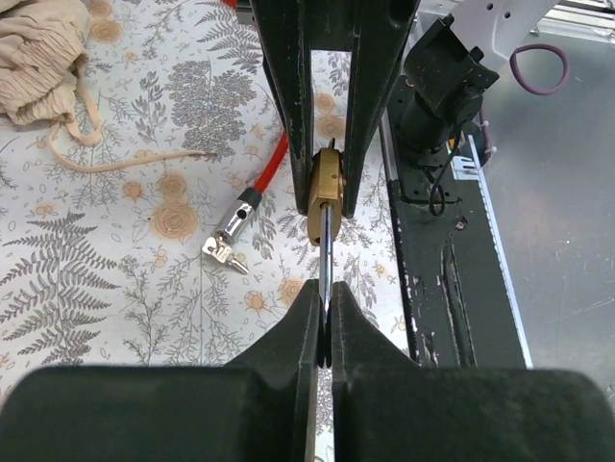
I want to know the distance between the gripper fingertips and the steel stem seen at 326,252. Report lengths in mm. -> 15
